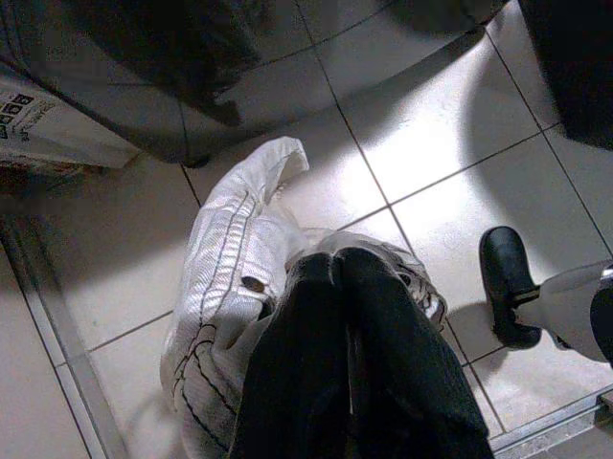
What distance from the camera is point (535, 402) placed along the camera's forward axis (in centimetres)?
61.2

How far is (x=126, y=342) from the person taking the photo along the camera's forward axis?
25.16 inches

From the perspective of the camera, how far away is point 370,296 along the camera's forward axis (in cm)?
7.1

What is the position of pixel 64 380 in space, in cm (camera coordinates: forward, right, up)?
(59.7, -38.2, -23.6)

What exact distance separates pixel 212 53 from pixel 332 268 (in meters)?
0.32

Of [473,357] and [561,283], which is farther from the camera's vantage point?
[473,357]

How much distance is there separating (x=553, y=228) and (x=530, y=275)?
101mm

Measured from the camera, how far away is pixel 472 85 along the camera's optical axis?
64.3cm

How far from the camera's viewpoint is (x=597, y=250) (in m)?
0.63

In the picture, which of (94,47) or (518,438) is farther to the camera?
(518,438)

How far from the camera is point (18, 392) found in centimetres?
53.0

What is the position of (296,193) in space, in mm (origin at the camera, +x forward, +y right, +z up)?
(642, -22, 59)

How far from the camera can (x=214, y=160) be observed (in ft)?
2.11

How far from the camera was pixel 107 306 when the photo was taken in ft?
2.10

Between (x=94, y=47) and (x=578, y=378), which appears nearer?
(x=94, y=47)

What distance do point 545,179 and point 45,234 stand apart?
0.84 meters

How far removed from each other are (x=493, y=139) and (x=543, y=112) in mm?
97

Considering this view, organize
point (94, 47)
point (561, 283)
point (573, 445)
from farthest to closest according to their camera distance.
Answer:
point (573, 445) > point (561, 283) > point (94, 47)

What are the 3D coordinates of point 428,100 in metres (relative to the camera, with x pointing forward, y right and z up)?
(0.642, 0.198, 0.214)

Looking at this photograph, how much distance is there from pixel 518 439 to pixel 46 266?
2.645ft

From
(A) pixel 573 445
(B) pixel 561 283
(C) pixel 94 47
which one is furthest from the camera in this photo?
(A) pixel 573 445

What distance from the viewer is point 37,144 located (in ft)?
1.55

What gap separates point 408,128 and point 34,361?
686 millimetres
